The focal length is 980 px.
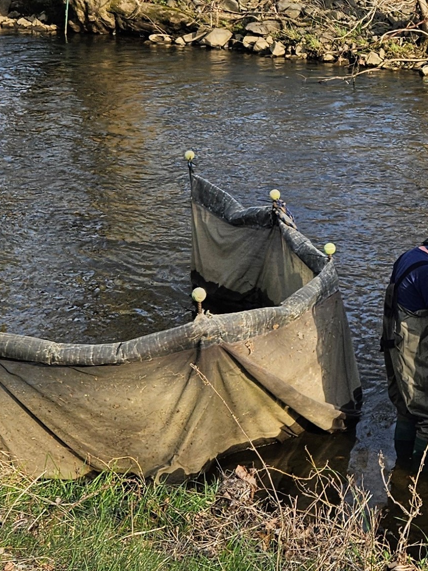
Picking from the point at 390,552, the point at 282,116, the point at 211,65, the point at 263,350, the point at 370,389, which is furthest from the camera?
the point at 211,65

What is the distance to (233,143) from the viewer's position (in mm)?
14715

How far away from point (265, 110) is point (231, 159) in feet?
9.81

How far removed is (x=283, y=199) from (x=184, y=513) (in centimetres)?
716

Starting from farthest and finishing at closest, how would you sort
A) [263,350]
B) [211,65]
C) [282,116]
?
1. [211,65]
2. [282,116]
3. [263,350]

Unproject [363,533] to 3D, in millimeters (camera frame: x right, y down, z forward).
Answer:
(828, 1369, 5407)

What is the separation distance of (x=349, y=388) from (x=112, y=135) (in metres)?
9.01

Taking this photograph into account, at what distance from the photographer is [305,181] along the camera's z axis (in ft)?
42.8

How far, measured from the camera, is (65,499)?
6001 millimetres

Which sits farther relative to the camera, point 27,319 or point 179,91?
point 179,91

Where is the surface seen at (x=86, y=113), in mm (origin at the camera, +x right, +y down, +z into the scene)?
(-2119, -2853, 16438)

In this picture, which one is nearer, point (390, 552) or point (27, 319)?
point (390, 552)

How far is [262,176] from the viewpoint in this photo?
13209mm

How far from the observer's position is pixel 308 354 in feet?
22.0

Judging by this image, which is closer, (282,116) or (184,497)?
(184,497)

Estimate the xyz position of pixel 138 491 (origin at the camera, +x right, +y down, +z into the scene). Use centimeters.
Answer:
(-47, 129, 620)

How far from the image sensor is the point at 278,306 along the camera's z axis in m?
6.65

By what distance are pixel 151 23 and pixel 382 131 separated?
28.7ft

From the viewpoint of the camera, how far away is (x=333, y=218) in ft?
38.3

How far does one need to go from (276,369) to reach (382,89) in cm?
1249

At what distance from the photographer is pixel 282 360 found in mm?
6523

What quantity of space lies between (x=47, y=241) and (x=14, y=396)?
5.19 meters

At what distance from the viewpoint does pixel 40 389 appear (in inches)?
240
